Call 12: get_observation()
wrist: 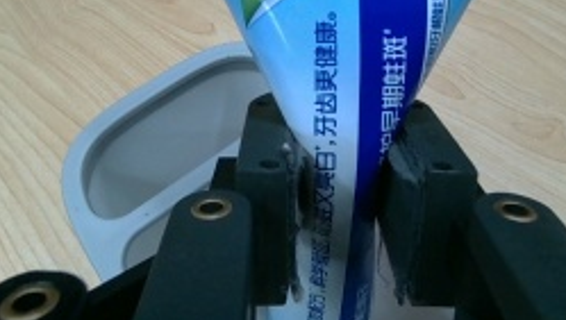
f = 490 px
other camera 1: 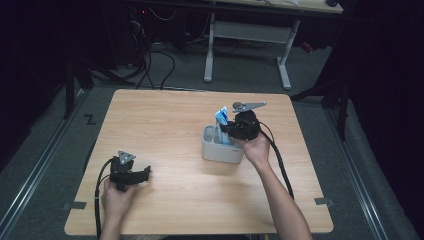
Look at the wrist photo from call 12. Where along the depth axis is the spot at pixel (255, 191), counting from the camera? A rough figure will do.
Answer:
8 cm.
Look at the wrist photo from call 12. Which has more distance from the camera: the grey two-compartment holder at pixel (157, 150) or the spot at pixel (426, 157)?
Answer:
The more distant is the grey two-compartment holder at pixel (157, 150).
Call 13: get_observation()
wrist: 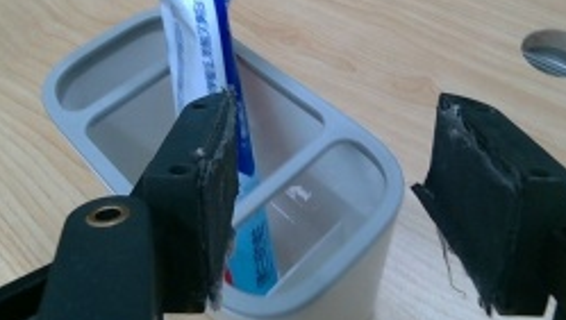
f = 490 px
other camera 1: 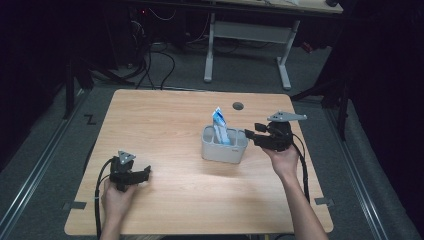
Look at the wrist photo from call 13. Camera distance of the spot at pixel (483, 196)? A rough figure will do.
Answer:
It's roughly 9 cm from the lens.
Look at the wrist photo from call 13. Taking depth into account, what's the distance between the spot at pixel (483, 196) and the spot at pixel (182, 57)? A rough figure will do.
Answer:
Best guess: 13 cm.
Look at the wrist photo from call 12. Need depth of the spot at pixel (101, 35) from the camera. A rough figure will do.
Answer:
About 31 cm.
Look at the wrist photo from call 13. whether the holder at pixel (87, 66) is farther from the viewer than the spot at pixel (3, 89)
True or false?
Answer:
false
